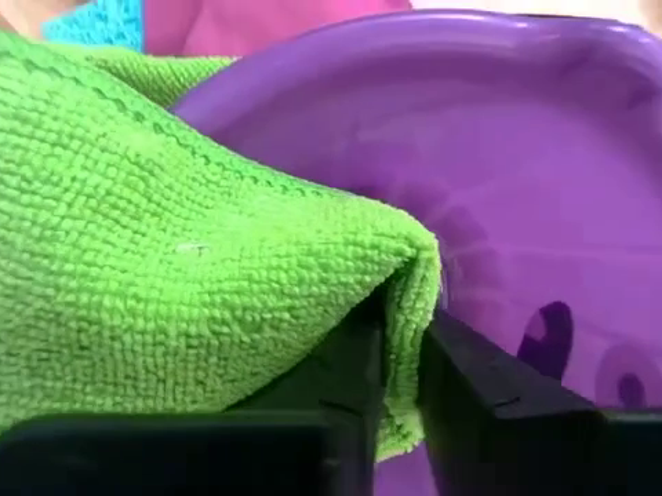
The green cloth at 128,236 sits 0.091 m from the camera.
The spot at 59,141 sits 0.087 m from the camera.
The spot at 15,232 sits 0.086 m from the camera.
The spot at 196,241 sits 0.094 m from the camera.
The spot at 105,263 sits 0.088 m from the camera.
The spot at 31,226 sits 0.086 m from the camera.
